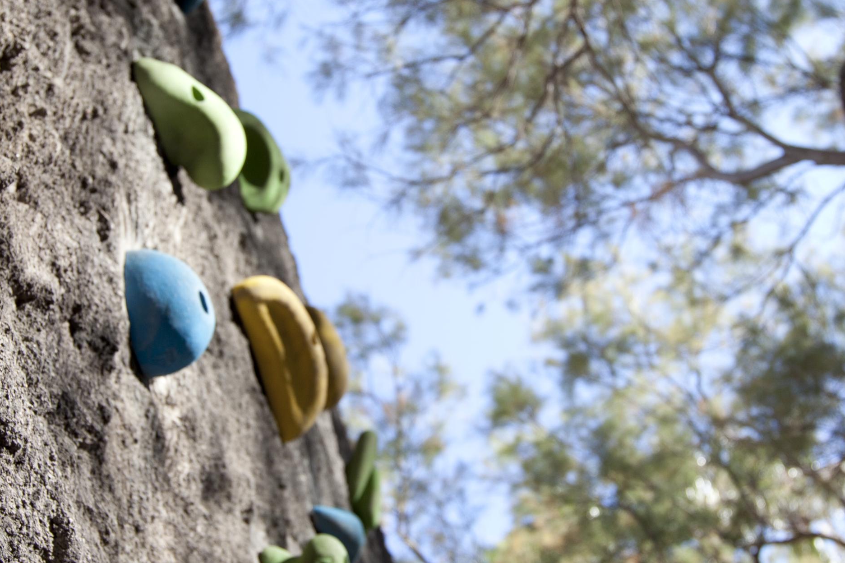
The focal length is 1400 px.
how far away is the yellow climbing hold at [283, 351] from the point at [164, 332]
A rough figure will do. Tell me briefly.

9 inches

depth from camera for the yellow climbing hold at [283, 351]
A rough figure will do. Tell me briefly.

Roughly 42 inches.

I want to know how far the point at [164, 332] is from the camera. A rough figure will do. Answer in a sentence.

I'd say 33 inches.

